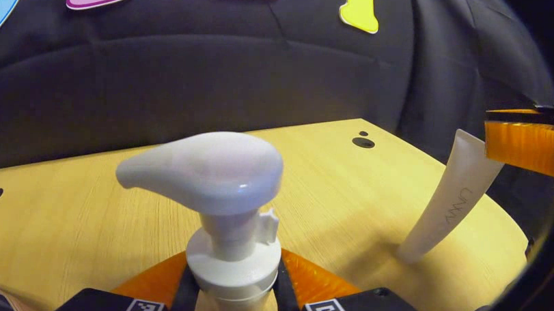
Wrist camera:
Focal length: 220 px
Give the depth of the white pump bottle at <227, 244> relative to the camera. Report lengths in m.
0.079
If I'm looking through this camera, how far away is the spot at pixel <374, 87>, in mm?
582
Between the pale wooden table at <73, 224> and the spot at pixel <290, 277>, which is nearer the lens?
spot at pixel <290, 277>
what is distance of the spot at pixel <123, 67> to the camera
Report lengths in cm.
26.6
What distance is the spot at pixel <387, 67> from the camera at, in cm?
56.2
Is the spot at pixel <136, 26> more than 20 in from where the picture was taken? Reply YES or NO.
NO
